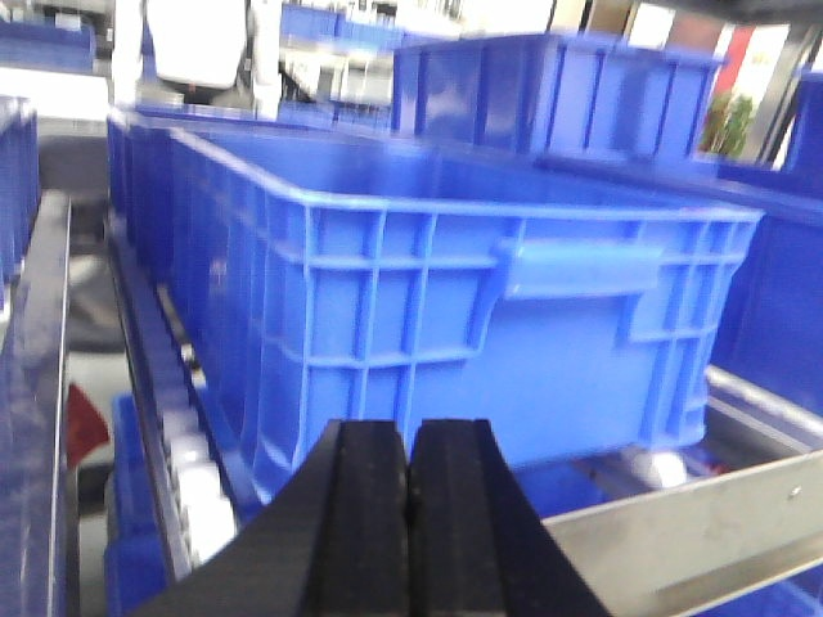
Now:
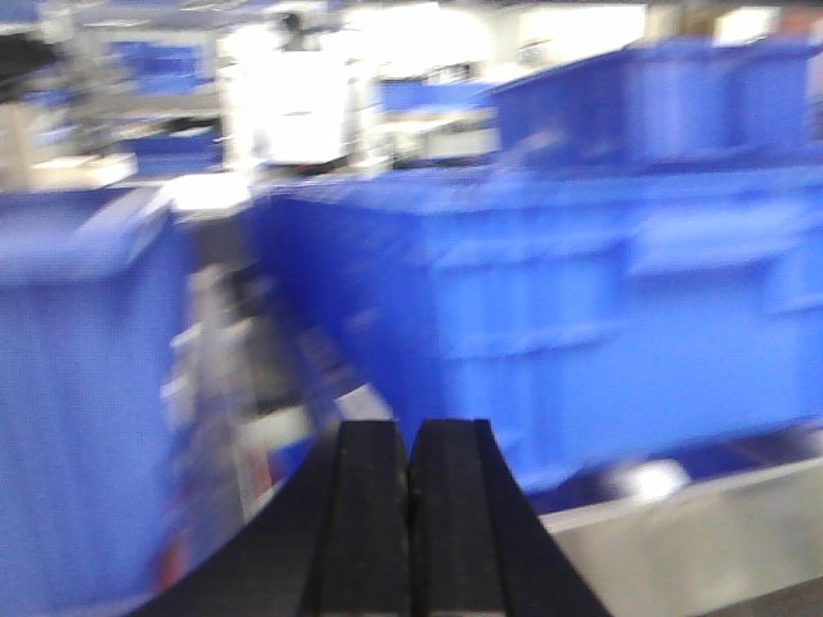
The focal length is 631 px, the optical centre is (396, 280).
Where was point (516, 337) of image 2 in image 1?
[382, 348]
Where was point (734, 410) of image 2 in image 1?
[580, 431]
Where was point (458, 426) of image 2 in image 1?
on the gripper
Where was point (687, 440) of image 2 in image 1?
[533, 457]
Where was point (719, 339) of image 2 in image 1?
[577, 364]
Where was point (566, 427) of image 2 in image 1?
hidden
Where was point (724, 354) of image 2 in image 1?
[580, 377]
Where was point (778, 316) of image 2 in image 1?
[633, 346]
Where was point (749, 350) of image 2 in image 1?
[602, 375]
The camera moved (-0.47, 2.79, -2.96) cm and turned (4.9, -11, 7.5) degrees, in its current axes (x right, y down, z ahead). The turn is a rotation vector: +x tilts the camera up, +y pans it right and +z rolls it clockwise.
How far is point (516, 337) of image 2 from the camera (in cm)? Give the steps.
Same point in image 1: (382, 348)
Lens distortion: small
With the camera's turn undone = (382, 348) rotated by (-4.9, 11, -7.5) degrees = (517, 398)
Parallax in y = 398 − 337 = 61 px
Pixels from centre = 398 − 280 = 118 px
Depth = (focal length × move down − pixels from centre × move ahead) ÷ parallax = (631 × 2.79 − 118 × (-2.96)) ÷ 61 = (1760.49 − (-349.28)) ÷ 61 = 2109.77 ÷ 61 = 34.6 cm
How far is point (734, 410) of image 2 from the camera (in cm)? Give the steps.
Same point in image 1: (580, 431)
Lens distortion: small
With the camera's turn undone = (580, 431) rotated by (-4.9, 11, -7.5) degrees = (752, 468)
Parallax in y = 468 − 410 = 58 px
Pixels from centre = 468 − 280 = 188 px
Depth = (focal length × move down − pixels from centre × move ahead) ÷ parallax = (631 × 2.79 − 188 × (-2.96)) ÷ 58 = (1760.49 − (-556.48)) ÷ 58 = 2316.97 ÷ 58 = 39.9 cm
